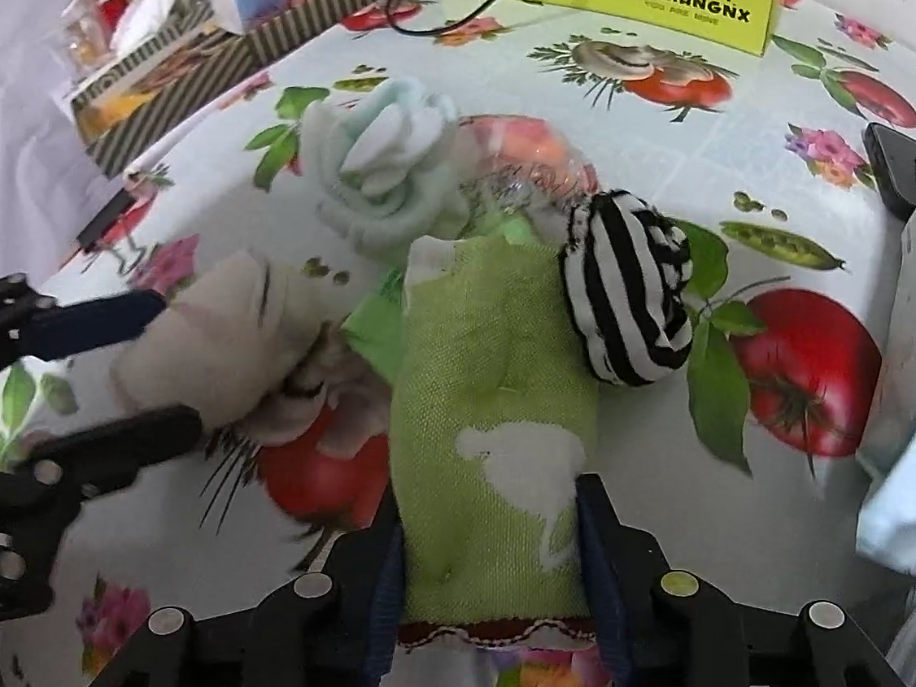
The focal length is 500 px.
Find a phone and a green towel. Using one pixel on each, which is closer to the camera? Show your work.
Phone: pixel (896, 154), depth ≈ 18.3 cm
Green towel: pixel (493, 399), depth ≈ 11.4 cm
Comparison: 11.4 < 18.3
Closer to the camera: green towel
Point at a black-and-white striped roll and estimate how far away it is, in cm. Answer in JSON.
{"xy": [624, 260], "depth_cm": 11.9}
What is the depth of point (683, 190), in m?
0.194
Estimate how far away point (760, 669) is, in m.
0.062
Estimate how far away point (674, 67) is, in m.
0.245
